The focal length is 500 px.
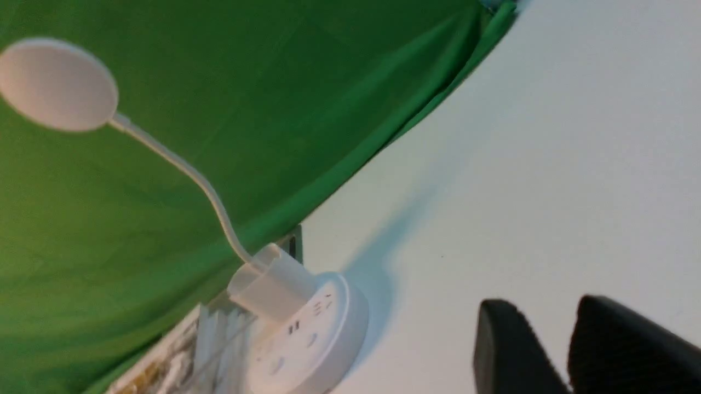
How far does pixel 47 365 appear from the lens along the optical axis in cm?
76.4

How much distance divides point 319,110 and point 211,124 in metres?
0.138

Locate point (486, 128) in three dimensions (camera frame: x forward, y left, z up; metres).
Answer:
(0.516, -0.130, 0.080)

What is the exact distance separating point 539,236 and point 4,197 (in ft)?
2.104

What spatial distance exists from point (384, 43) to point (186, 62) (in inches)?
9.54

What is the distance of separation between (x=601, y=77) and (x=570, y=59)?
0.058m

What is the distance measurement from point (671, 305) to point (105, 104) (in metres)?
0.420

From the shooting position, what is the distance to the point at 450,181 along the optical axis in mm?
501

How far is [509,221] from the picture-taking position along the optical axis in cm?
40.2

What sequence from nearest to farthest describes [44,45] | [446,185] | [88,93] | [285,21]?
[44,45]
[88,93]
[446,185]
[285,21]

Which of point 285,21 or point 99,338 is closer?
point 285,21

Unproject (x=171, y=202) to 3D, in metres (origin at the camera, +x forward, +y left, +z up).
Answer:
(0.675, 0.257, 0.005)

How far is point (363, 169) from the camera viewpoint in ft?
2.191

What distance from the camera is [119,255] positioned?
69.6 centimetres

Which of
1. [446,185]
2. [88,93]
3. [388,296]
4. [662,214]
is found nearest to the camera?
[662,214]

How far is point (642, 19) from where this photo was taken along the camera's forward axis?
438mm

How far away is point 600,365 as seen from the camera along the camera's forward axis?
0.307 ft

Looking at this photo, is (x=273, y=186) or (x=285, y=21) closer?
(x=285, y=21)

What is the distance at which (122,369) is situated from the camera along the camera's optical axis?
30.32 inches

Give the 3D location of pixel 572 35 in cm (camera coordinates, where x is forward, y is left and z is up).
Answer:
(50.6, -21.4, 17.3)

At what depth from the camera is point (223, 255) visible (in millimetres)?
692

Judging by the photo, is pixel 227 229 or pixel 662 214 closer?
pixel 662 214

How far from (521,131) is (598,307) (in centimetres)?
39.2
